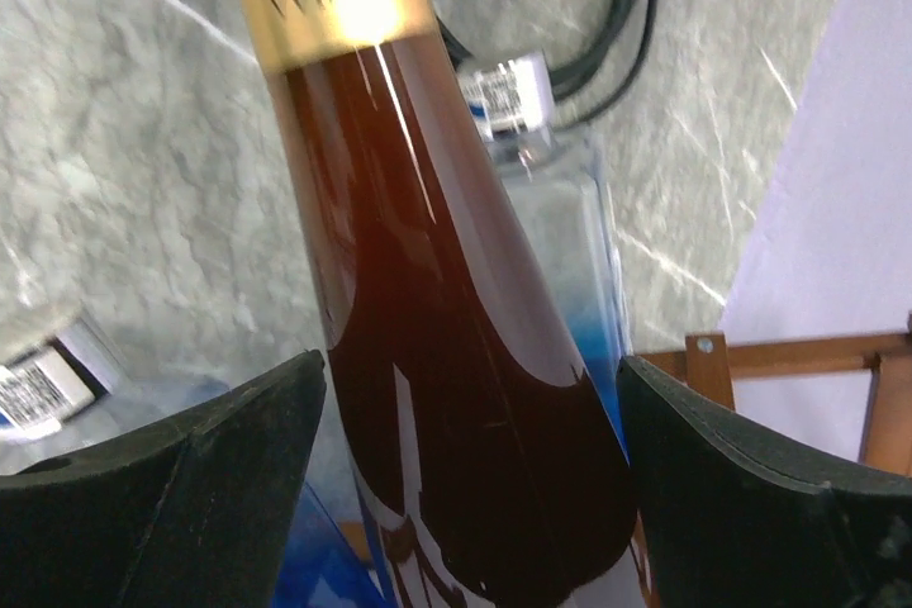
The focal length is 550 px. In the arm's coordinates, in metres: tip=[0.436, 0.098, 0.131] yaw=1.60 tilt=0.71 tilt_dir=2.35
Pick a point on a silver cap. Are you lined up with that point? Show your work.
Silver cap: pixel (506, 85)
Spot straight below the gripper: (466, 370)
Gap right in the picture ≈ 0.037 m
Gap up in the picture ≈ 0.070 m
Picture right, in the arm's axes = (cos(yaw), sin(yaw)) = (cos(1.60), sin(1.60)) = (-0.029, 1.000)
Picture up, in the arm's axes = (-sin(yaw), cos(yaw)) = (-1.000, -0.029)
Move = gap right × picture right + gap up × picture up = 0.037 × (-0.029, 1.000) + 0.070 × (-1.000, -0.029) = (-0.071, 0.035) m
New position = tip + move = (0.436, 0.098) + (-0.071, 0.035) = (0.365, 0.133) m
Length of the move = √((-0.071)² + 0.035²) = 0.079 m
Lined up (within 0.02 m)? 0.079 ≥ 0.02, so no
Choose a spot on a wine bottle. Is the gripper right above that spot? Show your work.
Wine bottle: pixel (490, 462)
Spot straight below the gripper: (466, 370)
Gap right in the picture ≈ -0.019 m, ignoring height (the point only appears right of the landing spot because of the viewpoint)
Gap up in the picture ≈ 0.007 m, ignoring height (the point only appears below the landing spot because of the viewpoint)
Picture right, in the arm's axes = (cos(yaw), sin(yaw)) = (cos(1.60), sin(1.60)) = (-0.029, 1.000)
Picture up, in the arm's axes = (-sin(yaw), cos(yaw)) = (-1.000, -0.029)
Move = gap right × picture right + gap up × picture up = -0.019 × (-0.029, 1.000) + 0.007 × (-1.000, -0.029) = (-0.006, -0.019) m
New position = tip + move = (0.436, 0.098) + (-0.006, -0.019) = (0.430, 0.079) m
Length of the move = √((-0.006)² + (-0.019)²) = 0.01992 m
Lined up (within 0.02 m)? 0.01992 < 0.02, so yes
